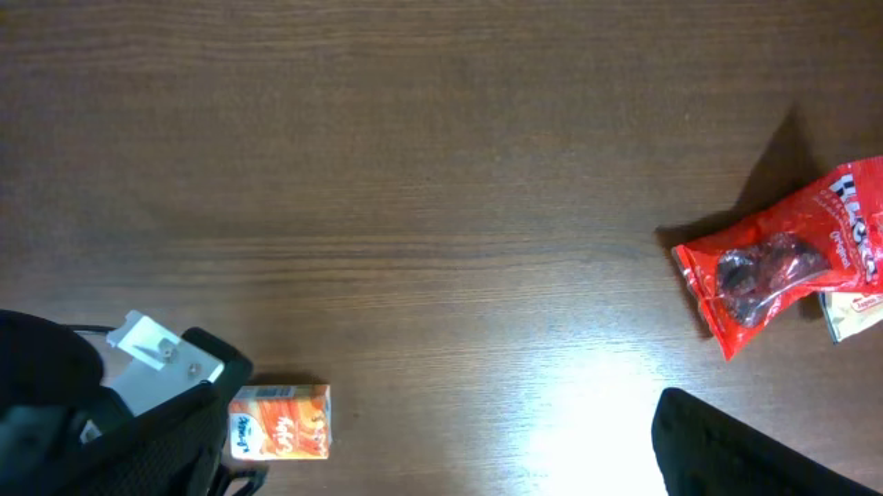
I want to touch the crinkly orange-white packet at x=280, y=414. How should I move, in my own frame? 12.0 cm left, then 18.5 cm down, then 18.3 cm forward
